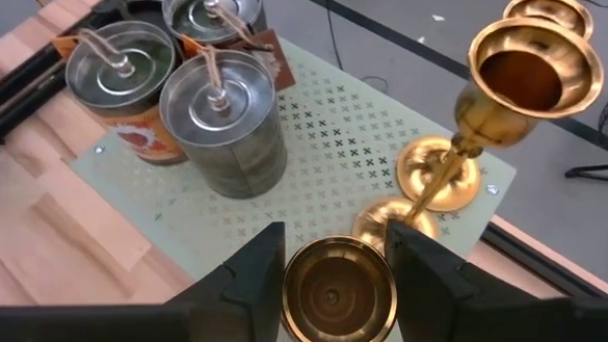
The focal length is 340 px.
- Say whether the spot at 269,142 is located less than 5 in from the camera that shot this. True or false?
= False.
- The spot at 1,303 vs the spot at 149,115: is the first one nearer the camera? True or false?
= False.
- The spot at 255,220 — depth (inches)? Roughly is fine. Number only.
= 11
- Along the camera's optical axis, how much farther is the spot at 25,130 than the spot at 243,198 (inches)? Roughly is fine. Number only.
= 9
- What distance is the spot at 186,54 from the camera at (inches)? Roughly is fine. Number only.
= 10
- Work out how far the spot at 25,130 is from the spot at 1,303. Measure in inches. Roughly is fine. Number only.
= 10
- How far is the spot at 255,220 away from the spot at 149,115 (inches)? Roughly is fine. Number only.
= 4
